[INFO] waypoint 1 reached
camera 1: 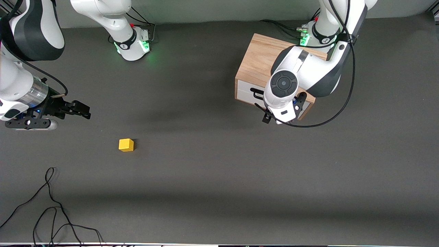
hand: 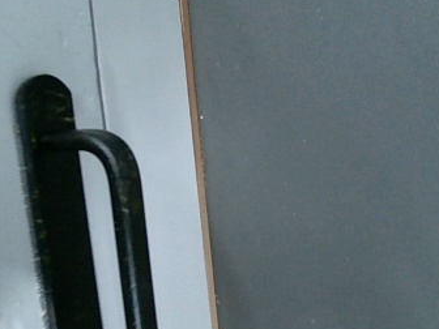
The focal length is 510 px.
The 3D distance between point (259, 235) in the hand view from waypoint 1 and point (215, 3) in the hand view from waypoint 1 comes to 16 cm.
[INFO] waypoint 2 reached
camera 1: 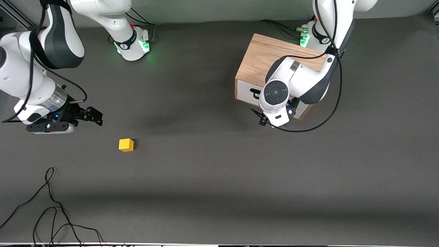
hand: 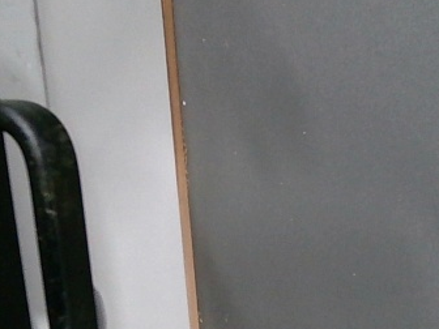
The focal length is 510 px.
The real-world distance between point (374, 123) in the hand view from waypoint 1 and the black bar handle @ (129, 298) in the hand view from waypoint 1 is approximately 19 cm.
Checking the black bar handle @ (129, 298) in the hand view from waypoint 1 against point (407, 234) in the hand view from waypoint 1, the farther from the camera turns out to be point (407, 234) in the hand view from waypoint 1.
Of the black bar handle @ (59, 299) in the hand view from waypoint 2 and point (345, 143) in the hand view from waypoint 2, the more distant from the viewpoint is point (345, 143) in the hand view from waypoint 2.
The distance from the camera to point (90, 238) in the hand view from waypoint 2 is 20 cm.
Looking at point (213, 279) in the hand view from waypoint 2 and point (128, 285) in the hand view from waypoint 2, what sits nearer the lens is point (128, 285) in the hand view from waypoint 2.
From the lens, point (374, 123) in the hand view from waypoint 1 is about 31 cm away.
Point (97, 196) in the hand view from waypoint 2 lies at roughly 21 cm from the camera.
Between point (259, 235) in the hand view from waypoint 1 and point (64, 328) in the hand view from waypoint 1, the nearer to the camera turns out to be point (64, 328) in the hand view from waypoint 1.
